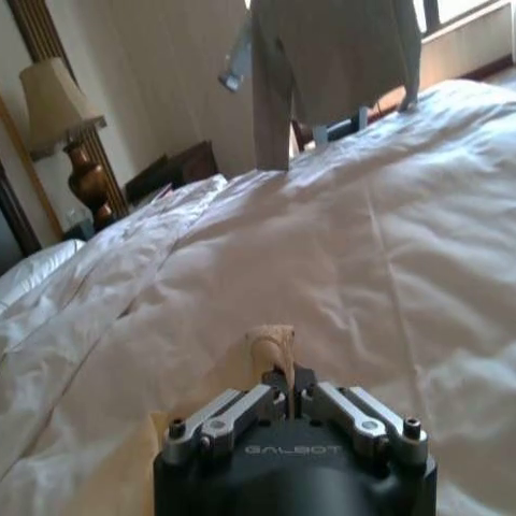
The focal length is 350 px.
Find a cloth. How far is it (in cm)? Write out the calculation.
Pixel: (330, 56)
Endpoints: (253, 84), (418, 84)
Span in pixels = 418 − 253 = 165 px
Physical span ≈ 56.5 cm
Distance = focal length × physical span / span in pixels = 350 × 56.5 / 165 = 119.8 cm
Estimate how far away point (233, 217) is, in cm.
108.0
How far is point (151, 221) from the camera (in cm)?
130.7
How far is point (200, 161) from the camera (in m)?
3.017
